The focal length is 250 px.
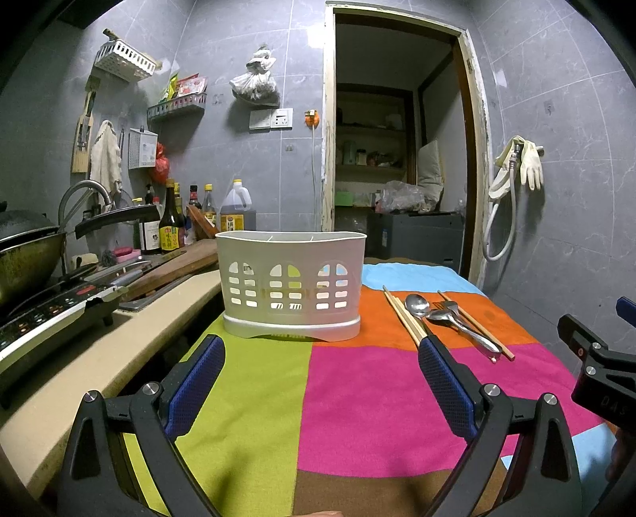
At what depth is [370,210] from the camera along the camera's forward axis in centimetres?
207.7

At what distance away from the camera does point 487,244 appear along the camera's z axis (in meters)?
0.881

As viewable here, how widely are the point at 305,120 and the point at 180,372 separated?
95.1 centimetres

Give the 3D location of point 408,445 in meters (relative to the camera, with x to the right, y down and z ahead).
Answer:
(0.066, 0.132, 0.138)

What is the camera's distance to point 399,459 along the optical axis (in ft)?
0.415

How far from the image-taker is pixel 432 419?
160mm

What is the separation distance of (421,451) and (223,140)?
41.75 inches

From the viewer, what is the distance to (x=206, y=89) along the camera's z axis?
764 millimetres

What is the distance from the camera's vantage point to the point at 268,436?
148 millimetres

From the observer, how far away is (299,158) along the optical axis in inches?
33.80

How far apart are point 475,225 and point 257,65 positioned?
115.2 centimetres

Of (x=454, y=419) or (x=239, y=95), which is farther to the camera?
(x=239, y=95)

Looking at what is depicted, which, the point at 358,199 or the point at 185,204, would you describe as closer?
the point at 185,204

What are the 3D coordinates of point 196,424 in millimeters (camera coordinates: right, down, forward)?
(-97, 124, 146)

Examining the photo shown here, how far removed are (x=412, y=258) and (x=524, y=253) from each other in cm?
64.7

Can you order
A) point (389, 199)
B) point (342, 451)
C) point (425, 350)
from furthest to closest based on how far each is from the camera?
point (389, 199) → point (342, 451) → point (425, 350)

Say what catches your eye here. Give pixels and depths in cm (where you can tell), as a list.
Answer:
- white slotted utensil holder [292, 284]: 27.4 cm
- beige counter [119, 338]: 23.6 cm
- wok [28, 255]

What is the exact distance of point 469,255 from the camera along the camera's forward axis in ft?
3.325
